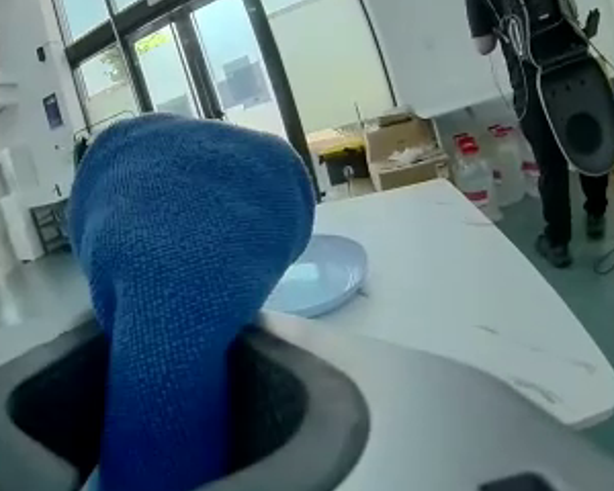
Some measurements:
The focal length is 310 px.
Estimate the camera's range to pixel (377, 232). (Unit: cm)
68.7 centimetres

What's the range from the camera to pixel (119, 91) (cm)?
283.7 centimetres

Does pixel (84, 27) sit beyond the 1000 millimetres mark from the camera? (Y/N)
Y

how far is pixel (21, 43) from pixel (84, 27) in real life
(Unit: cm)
105.4 centimetres

